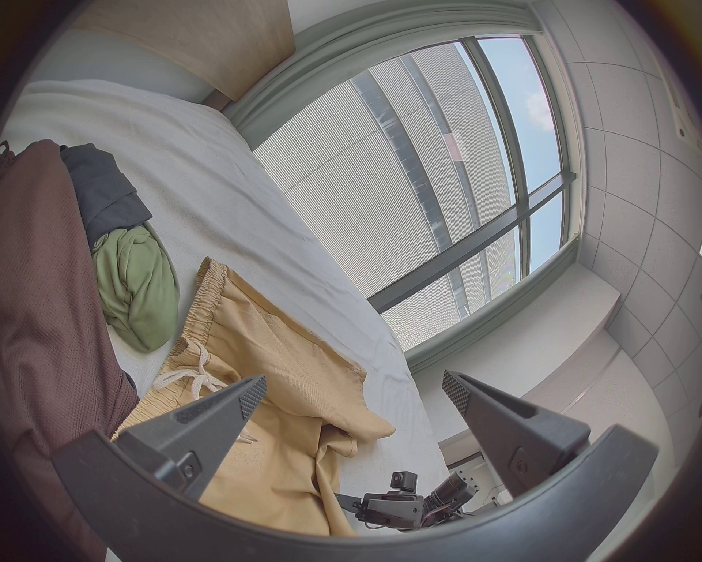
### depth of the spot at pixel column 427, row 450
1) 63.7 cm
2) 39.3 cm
1

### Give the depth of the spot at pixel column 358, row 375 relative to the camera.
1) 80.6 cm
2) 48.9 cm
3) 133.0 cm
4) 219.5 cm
2

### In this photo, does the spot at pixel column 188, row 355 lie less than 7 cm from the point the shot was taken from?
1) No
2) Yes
1

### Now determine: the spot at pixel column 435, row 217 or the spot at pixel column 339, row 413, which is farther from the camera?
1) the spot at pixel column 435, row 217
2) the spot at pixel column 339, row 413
1

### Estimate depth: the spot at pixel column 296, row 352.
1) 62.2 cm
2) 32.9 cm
2

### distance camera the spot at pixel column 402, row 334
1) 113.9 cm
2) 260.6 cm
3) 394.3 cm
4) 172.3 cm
4

